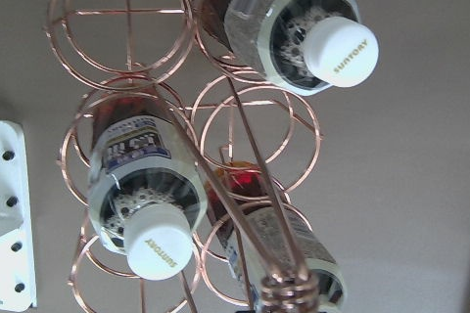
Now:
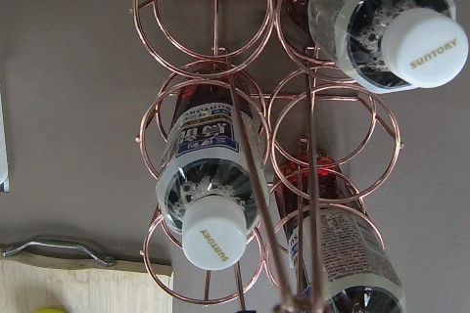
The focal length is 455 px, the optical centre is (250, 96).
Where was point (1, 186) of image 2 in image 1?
[31, 304]
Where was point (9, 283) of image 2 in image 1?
out of view
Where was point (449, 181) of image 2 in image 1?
out of view
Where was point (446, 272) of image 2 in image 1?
out of view
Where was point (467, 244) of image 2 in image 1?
out of view
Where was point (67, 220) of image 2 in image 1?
out of view
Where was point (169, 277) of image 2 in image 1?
out of view
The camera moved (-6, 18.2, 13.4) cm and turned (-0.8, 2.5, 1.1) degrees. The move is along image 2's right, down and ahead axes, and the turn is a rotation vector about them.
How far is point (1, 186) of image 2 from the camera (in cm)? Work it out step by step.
In image 1: (31, 304)
Lens distortion: small
With the camera's turn undone = (31, 304) rotated by (0.8, -2.5, -1.1) degrees = (12, 305)
Shift in y = 305 - 186 = 119 px
Pixels from centre = 305 - 96 = 209 px
Depth = (focal length · move down - pixels from centre · move ahead) / shift = (455 · 18.2 - 209 · 13.4) / 119 = (8281 - 2800.6) / 119 = 5480.4 / 119 = 46.1 cm
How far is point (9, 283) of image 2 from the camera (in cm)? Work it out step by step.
In image 1: out of view, so can't triangulate
Estimated depth ≈ 47.9 cm
